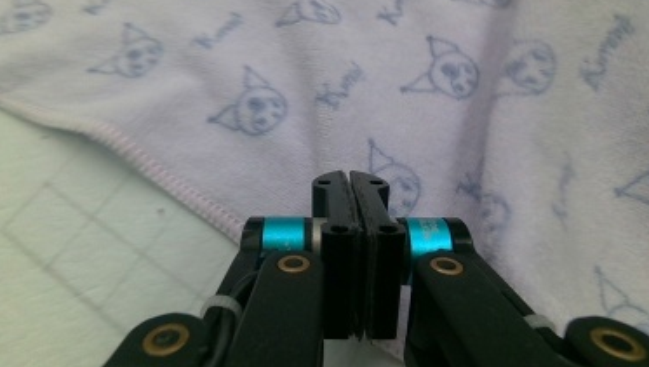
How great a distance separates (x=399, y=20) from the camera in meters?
0.16

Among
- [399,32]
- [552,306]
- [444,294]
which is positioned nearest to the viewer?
[444,294]

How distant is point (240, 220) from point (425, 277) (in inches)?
2.68

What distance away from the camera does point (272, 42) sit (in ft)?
0.51

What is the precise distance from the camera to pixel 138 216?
122mm

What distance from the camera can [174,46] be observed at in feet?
0.50

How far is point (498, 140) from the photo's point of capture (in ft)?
0.40

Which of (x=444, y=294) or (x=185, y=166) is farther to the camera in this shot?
(x=185, y=166)

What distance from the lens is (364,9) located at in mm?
161

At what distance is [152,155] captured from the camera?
0.13 metres

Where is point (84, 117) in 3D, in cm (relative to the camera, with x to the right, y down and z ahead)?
(-9.1, -2.5, 13.9)

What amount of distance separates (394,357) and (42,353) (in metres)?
0.10

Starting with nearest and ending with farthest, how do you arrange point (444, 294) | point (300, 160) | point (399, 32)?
point (444, 294), point (300, 160), point (399, 32)

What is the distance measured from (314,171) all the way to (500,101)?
0.07 meters

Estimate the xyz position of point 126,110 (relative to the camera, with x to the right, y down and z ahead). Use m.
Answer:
(-0.075, -0.028, 0.140)

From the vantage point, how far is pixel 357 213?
0.09 meters

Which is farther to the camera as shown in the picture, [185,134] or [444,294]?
[185,134]

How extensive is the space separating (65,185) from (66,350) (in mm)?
55

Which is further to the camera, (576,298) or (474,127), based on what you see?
(474,127)

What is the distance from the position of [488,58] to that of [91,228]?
0.15 metres

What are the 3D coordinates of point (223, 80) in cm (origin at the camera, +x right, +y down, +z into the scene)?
(-3.9, -4.0, 14.4)

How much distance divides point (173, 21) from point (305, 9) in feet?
0.19

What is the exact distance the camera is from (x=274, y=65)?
0.15 meters
